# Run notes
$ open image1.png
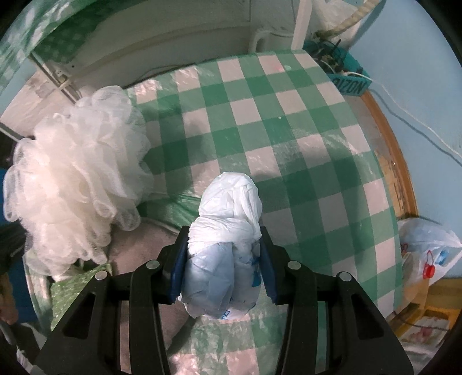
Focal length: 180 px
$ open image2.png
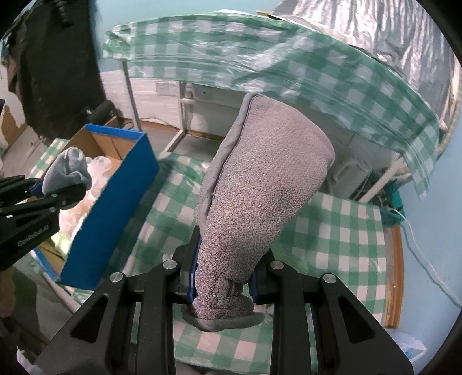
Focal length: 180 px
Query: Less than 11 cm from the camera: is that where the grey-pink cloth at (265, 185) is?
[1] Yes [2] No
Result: 1
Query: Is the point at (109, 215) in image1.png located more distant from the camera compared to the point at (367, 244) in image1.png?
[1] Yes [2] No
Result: 2
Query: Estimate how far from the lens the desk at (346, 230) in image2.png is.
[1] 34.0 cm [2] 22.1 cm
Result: 1
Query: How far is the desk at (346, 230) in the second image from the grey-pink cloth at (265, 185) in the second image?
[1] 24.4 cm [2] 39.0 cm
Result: 2
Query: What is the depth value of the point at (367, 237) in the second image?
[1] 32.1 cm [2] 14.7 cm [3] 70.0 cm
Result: 1
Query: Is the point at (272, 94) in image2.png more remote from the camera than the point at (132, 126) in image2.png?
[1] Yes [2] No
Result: 2
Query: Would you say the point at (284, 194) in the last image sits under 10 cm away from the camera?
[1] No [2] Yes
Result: 2
